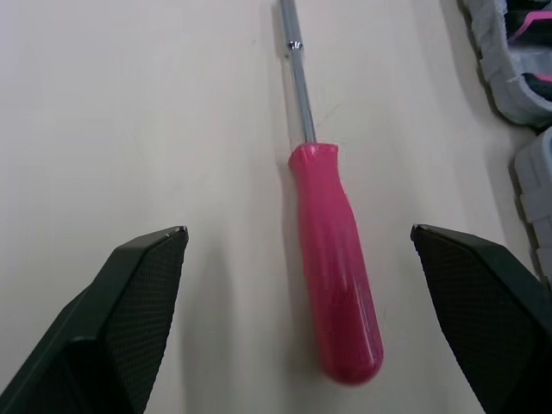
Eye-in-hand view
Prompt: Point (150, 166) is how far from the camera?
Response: I'd say 13.1 cm.

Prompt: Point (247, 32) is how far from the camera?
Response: I'd say 15.6 cm.

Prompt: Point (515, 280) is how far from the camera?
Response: I'd say 6.4 cm.

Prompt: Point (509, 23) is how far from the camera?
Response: I'd say 16.8 cm.

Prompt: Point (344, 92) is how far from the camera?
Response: I'd say 15.6 cm.

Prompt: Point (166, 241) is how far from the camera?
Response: I'd say 8.5 cm.

